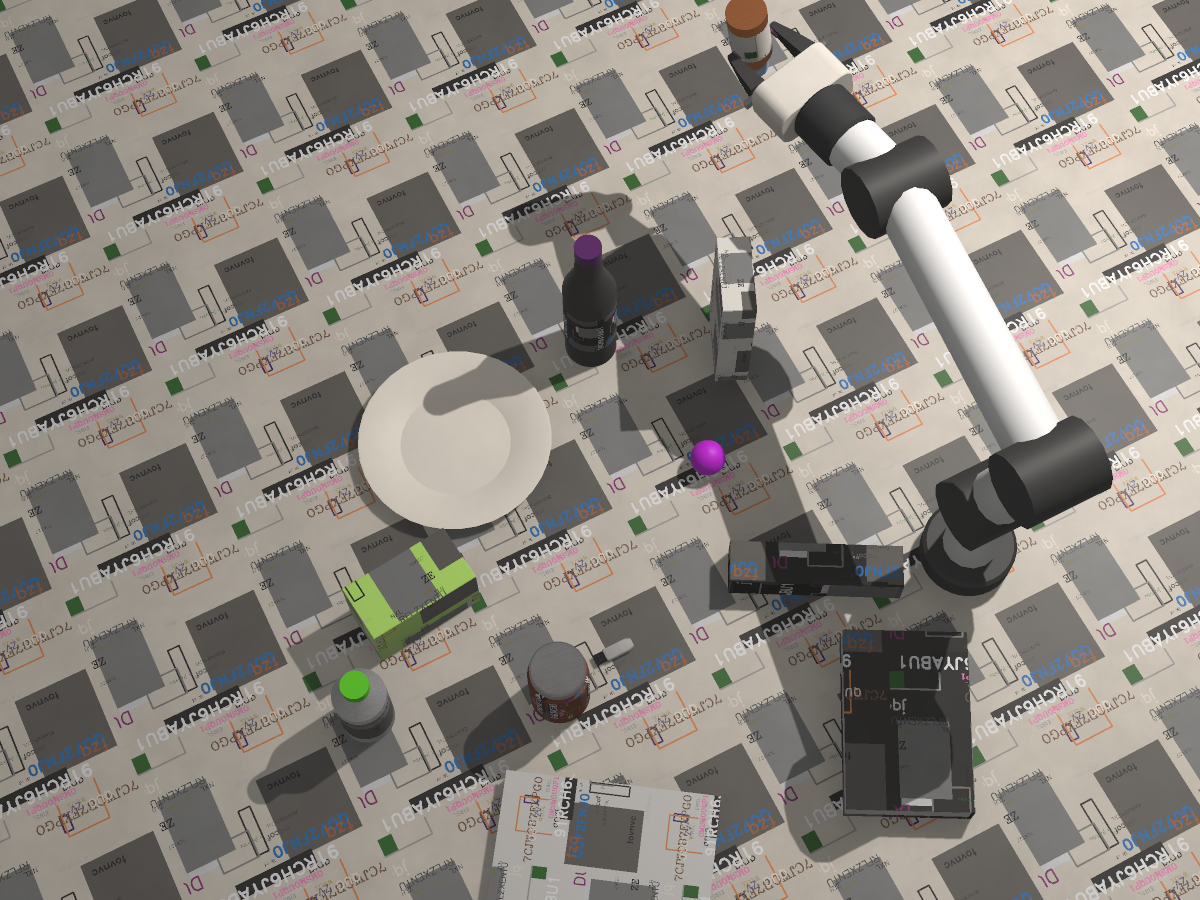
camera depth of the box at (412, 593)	2.05 m
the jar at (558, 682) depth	1.99 m
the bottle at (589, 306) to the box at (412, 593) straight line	0.36 m
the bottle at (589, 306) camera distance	2.10 m
